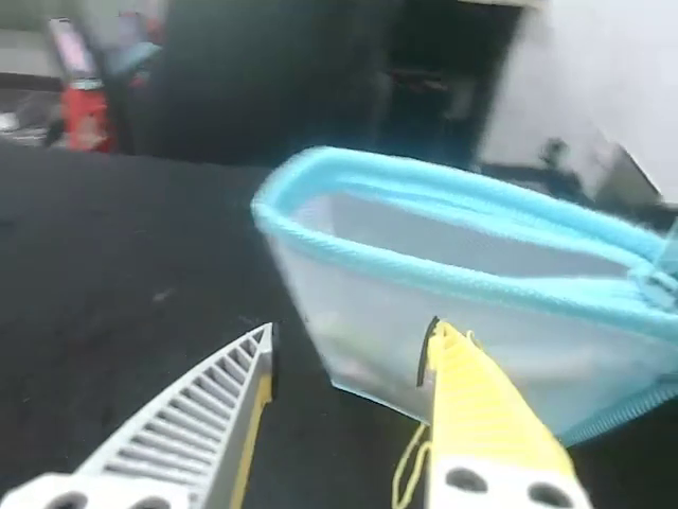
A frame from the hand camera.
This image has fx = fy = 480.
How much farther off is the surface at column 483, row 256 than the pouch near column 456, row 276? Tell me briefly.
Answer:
Looks like 2.9 cm.
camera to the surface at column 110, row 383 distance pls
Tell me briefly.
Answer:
Depth: 32.4 cm.
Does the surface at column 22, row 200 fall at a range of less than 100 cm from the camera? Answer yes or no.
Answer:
yes
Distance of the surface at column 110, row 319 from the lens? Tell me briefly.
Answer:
Maybe 36.6 cm.
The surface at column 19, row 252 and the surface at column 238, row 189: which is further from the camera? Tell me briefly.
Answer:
the surface at column 238, row 189
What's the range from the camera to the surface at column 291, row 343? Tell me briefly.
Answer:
Depth: 35.2 cm.
